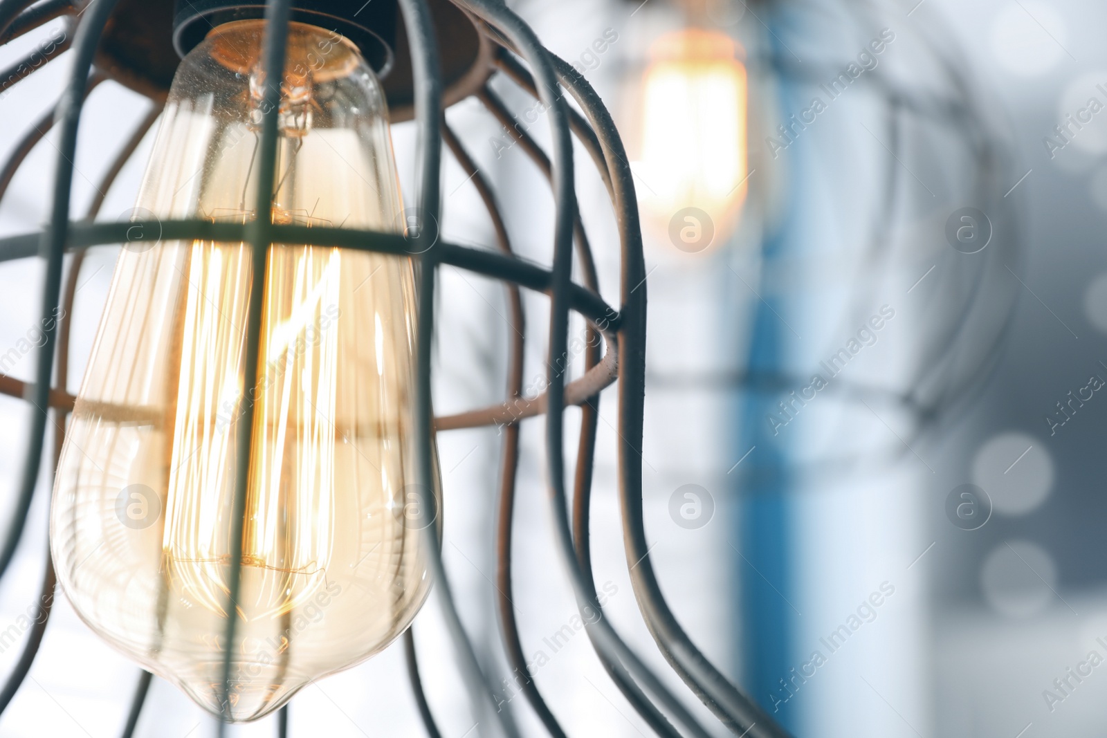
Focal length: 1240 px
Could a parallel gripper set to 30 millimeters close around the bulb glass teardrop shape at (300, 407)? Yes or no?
no

